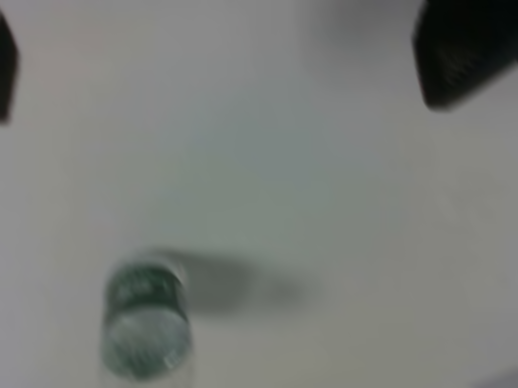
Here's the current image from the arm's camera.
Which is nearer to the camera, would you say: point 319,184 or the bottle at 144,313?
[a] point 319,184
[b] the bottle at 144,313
b
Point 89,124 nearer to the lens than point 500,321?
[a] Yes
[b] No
a
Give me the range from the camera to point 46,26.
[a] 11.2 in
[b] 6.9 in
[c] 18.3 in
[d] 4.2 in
a
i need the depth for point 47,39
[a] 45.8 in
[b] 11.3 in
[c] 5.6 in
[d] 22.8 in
b
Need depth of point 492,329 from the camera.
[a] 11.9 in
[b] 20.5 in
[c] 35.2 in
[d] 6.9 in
b
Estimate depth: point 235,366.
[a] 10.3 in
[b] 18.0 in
b
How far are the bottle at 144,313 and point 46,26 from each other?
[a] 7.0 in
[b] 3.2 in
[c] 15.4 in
a
